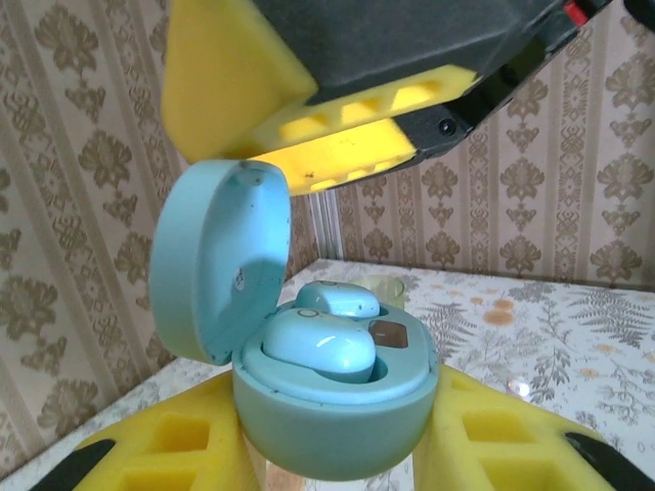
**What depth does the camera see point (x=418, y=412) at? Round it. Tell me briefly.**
Around 7 cm.

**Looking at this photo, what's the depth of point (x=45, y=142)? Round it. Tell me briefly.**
44 cm from the camera.

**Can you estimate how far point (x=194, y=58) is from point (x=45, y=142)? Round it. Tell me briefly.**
48 cm or so.

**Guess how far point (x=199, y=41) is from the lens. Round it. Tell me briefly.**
I'd say 7 cm.

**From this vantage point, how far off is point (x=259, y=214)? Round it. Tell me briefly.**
10 cm or so.

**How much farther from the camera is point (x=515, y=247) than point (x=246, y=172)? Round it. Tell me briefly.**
It's 63 cm farther away.

